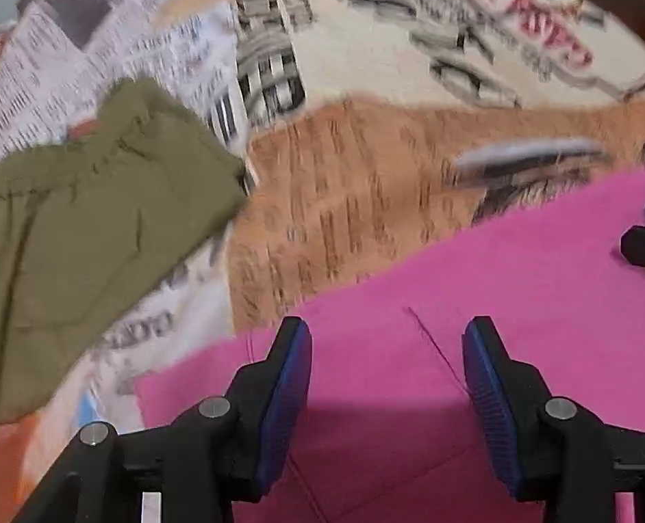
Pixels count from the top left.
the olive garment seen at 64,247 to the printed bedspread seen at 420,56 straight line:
0.274 metres
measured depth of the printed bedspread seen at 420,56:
0.247 metres
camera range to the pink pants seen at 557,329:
0.137 metres
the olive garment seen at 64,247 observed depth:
0.252 metres
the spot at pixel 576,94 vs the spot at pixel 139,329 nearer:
The spot at pixel 139,329
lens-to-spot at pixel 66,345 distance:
0.224 metres
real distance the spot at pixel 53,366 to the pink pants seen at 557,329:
0.273 metres
